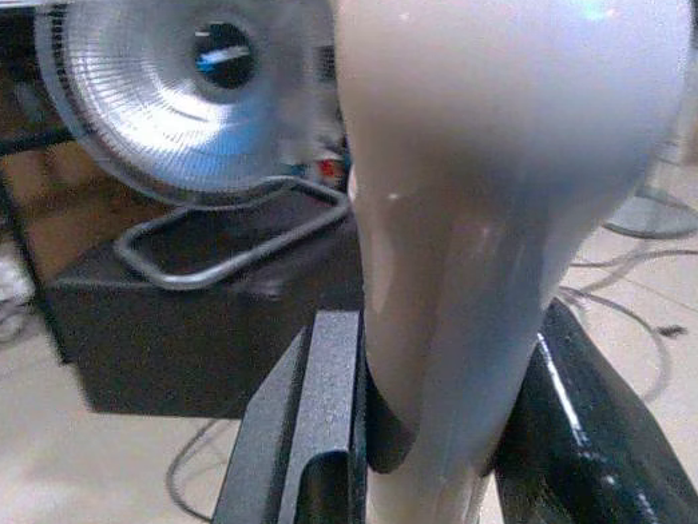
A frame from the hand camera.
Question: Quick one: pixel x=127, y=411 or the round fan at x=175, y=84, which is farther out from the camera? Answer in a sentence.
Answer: Between the round fan at x=175, y=84 and pixel x=127, y=411, the object deeper in the scene is pixel x=127, y=411.

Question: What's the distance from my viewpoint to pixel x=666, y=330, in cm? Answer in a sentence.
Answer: Pixel x=666, y=330 lies at roughly 113.8 cm from the camera.

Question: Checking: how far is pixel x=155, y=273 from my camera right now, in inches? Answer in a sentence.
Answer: Pixel x=155, y=273 is at a depth of 31.8 in.

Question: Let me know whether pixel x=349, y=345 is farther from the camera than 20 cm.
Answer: no

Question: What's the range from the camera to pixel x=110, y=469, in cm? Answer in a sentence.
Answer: Seen from the camera, pixel x=110, y=469 lies at a depth of 88.7 cm.

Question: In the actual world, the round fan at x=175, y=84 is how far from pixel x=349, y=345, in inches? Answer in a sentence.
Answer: Measured in 3D, the distance from the round fan at x=175, y=84 to pixel x=349, y=345 is 29.9 in.

